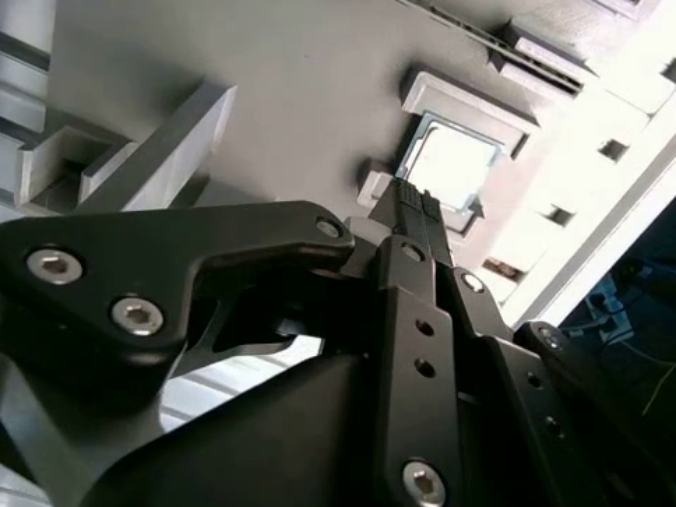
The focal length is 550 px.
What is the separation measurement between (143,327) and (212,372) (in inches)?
11.53

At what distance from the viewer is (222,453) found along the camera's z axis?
0.214ft

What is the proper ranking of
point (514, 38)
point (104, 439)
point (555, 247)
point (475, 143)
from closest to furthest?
1. point (104, 439)
2. point (514, 38)
3. point (475, 143)
4. point (555, 247)

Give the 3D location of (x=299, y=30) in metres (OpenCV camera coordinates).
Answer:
(-0.015, -0.091, 0.229)

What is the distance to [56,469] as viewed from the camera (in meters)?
0.068

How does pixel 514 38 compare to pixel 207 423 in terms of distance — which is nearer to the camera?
pixel 207 423

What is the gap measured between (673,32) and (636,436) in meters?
0.194

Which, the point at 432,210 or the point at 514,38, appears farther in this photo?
the point at 514,38

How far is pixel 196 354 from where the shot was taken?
100 mm

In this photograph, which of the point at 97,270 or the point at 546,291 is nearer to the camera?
the point at 97,270

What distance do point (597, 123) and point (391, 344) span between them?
20.3 cm

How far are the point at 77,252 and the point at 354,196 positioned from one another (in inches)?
7.66

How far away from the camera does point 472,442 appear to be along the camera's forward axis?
0.284 feet

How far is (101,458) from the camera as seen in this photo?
66 mm

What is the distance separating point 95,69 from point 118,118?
22 mm

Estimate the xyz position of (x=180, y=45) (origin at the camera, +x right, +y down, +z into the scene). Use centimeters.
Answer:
(-6.5, -8.7, 23.7)

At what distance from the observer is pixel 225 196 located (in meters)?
0.267

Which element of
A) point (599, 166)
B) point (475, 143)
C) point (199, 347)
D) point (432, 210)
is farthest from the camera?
point (599, 166)

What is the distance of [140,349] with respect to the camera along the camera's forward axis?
2.72 inches

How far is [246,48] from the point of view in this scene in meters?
0.235

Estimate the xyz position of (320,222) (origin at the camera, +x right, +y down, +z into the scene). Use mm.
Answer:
(-4, -7, 121)

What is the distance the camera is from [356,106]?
244 mm

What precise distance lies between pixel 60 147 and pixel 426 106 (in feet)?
0.529
